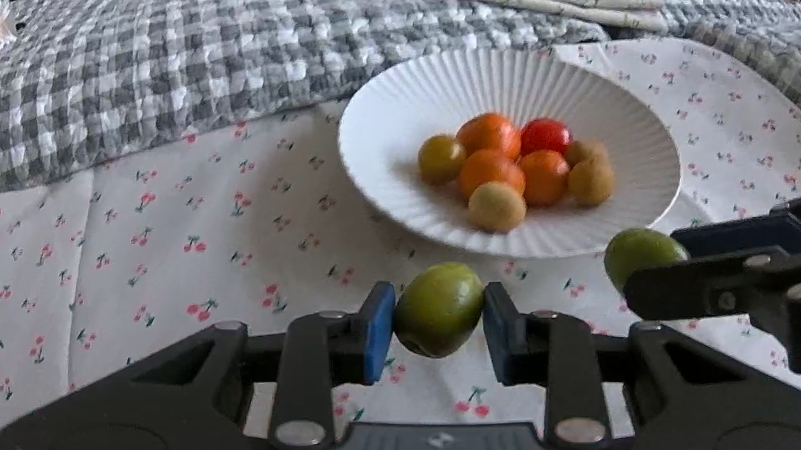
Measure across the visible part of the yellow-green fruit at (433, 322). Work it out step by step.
Physical size ≈ 3.1 cm
Opposite edges: (423, 356), (454, 262)
Size in the image = √((454 - 423)² + (356 - 262)²) = 99 px
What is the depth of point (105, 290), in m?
0.225
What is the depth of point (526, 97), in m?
0.353
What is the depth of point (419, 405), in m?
0.194
